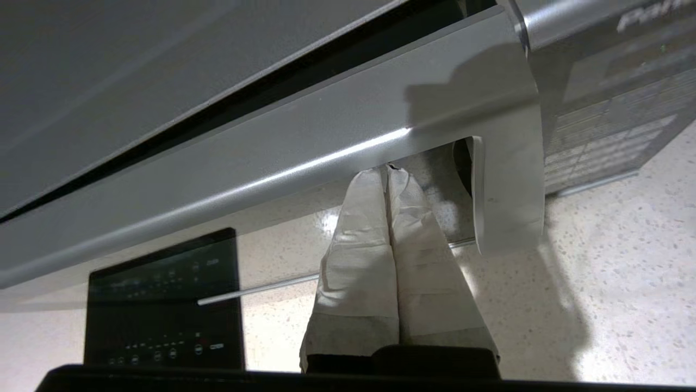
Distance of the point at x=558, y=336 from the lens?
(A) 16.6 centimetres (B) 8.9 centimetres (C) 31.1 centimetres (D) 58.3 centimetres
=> C
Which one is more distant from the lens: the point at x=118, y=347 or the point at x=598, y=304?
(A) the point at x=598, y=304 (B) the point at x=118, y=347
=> B
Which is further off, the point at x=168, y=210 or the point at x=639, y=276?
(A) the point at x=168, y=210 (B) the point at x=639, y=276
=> B
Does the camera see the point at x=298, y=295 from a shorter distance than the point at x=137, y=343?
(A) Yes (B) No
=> A
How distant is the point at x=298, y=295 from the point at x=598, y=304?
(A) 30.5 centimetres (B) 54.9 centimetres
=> A
